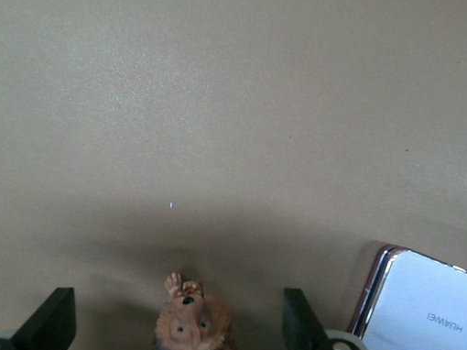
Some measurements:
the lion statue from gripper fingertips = 4 cm
